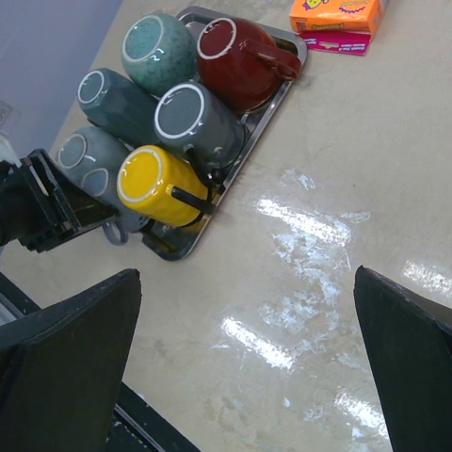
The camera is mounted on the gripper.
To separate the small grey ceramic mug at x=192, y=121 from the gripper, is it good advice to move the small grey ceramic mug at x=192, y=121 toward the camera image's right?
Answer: No
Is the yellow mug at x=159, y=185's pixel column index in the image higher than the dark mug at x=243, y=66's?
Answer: No
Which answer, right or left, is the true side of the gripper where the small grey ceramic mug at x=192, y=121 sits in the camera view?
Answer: Left
